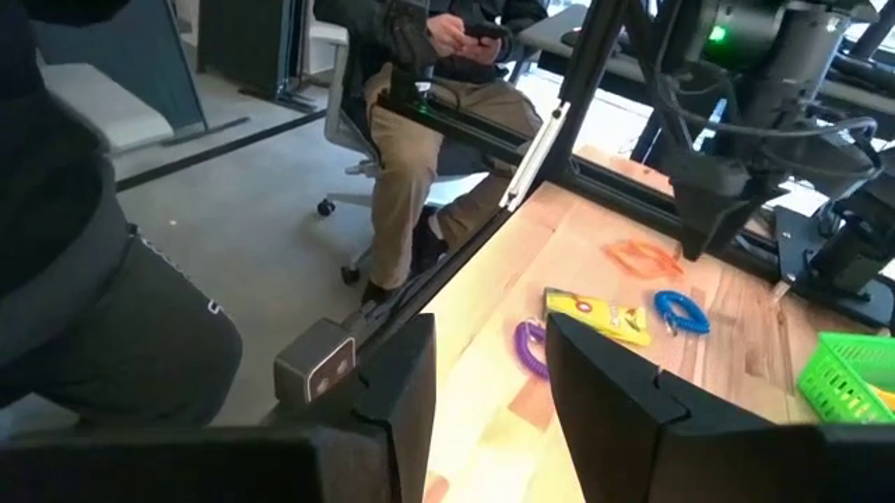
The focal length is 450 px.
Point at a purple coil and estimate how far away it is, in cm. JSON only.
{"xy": [529, 333], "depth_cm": 38.5}
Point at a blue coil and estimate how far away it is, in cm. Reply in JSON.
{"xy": [694, 323], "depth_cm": 43.9}
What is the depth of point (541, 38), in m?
0.997
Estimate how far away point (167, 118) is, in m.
1.965
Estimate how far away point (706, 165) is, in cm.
32.8
